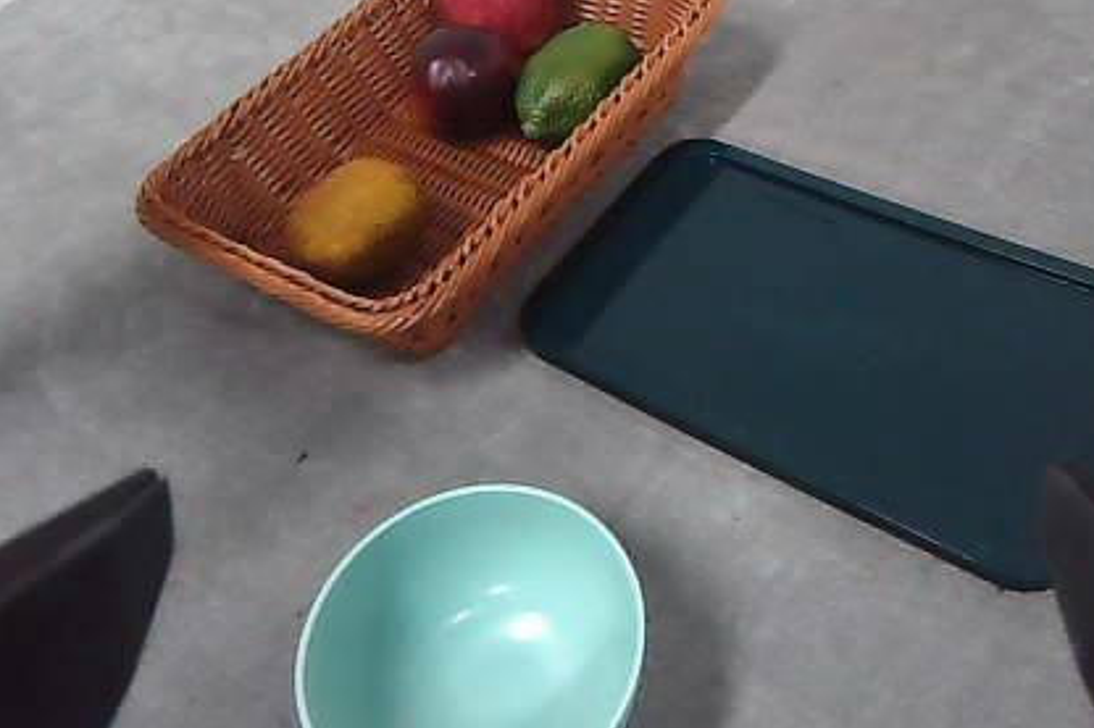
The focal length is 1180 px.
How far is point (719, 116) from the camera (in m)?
0.658
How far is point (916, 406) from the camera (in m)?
0.505
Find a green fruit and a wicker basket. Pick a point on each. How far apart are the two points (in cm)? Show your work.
Green fruit: pixel (569, 77), depth: about 60.7 cm
Wicker basket: pixel (335, 103), depth: about 65.8 cm
Offset in the image plane: about 13.2 cm
Depth offset = 65.8 - 60.7 = 5.1 cm
Straight-line distance = sqrt(offset in the image plane^2 + depth offset^2) = sqrt(13.2^2 + 5.1^2) = 14.2 cm
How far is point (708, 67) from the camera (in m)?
0.692
